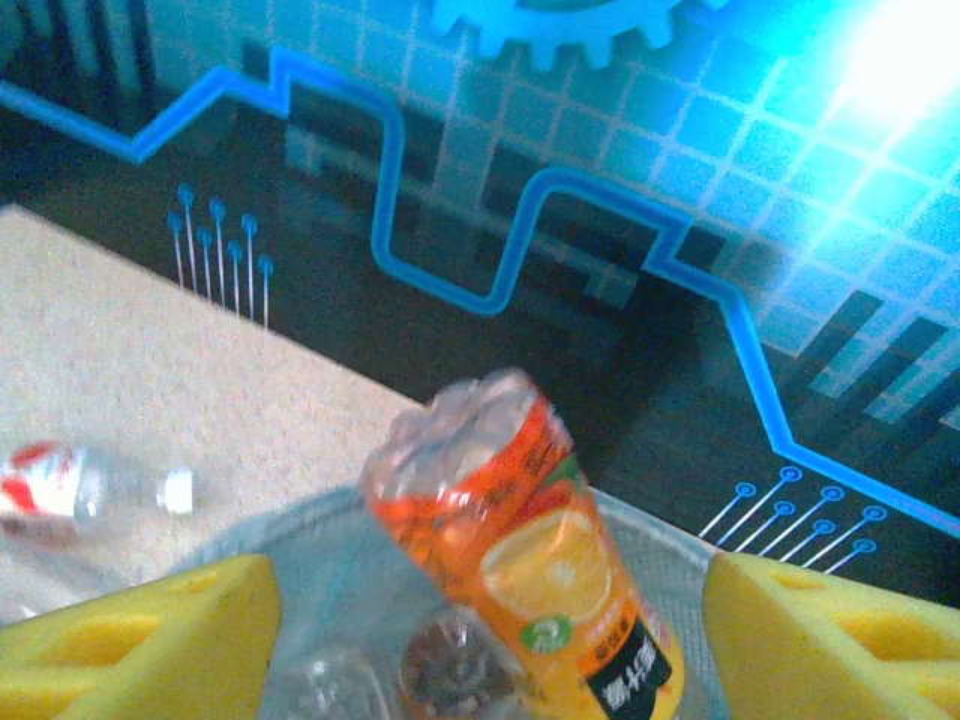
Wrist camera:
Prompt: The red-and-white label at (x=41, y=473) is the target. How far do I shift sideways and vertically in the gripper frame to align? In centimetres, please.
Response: Left: 31.3 centimetres / down: 17.6 centimetres

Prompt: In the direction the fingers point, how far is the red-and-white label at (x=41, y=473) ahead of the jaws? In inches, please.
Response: Roughly 10.4 inches

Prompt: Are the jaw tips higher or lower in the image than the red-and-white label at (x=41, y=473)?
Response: Lower

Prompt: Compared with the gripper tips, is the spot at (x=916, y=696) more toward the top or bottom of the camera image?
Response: Bottom

